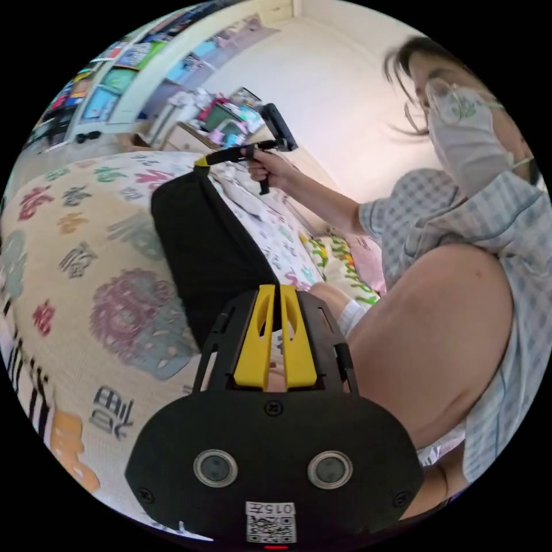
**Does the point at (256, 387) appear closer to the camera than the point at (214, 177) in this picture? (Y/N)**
Y

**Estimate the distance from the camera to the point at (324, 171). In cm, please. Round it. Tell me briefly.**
About 146cm.

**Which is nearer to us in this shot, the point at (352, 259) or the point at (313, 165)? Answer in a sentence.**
The point at (352, 259) is closest.

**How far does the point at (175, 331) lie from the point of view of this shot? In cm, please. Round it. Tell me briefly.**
Close to 22cm.

